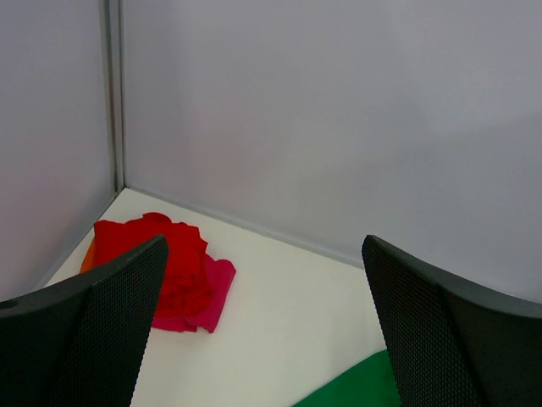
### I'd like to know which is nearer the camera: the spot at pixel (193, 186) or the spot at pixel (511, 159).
The spot at pixel (511, 159).

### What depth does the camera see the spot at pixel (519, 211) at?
About 69.9 centimetres.

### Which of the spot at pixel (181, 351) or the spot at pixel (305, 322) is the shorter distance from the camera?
The spot at pixel (181, 351).

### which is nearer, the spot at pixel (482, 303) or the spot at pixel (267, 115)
The spot at pixel (482, 303).

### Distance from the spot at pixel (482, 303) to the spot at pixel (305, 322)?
About 68.5 centimetres.

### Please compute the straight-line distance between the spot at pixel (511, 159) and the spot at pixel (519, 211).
About 14.1 centimetres.

